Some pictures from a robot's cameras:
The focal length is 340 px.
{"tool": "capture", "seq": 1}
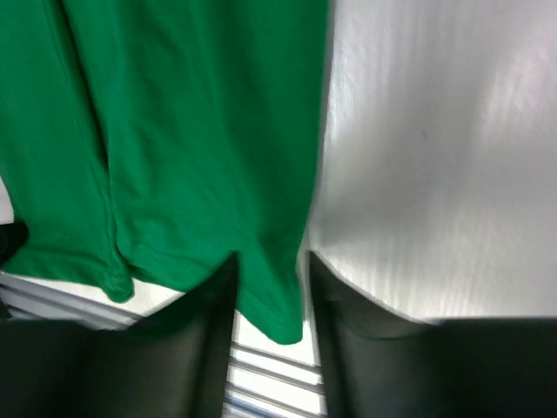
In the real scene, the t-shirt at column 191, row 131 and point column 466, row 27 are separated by 109 millimetres, point to point.
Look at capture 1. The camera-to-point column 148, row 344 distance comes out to 45 millimetres.
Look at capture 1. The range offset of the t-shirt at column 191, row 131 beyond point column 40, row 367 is 121 millimetres.
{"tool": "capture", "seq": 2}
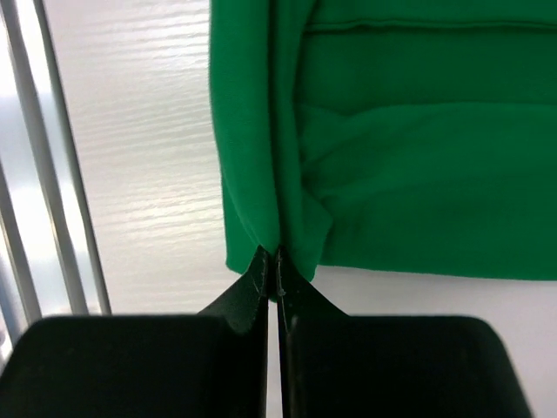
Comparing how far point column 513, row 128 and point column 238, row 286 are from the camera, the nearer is point column 238, row 286.
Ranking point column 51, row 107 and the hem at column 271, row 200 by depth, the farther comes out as point column 51, row 107.
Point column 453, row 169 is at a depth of 171 millimetres.
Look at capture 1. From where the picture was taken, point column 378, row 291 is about 155 millimetres away.
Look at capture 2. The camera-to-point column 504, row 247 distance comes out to 178 millimetres.
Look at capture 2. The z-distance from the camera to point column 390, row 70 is 164 millimetres.
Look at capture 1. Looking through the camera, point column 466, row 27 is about 97 millimetres away.
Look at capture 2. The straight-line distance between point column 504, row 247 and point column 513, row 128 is 61 millimetres.
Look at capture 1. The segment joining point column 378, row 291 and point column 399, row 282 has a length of 11 millimetres.
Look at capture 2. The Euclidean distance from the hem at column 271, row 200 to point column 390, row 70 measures 87 millimetres.
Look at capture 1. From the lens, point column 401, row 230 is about 136 millimetres away.
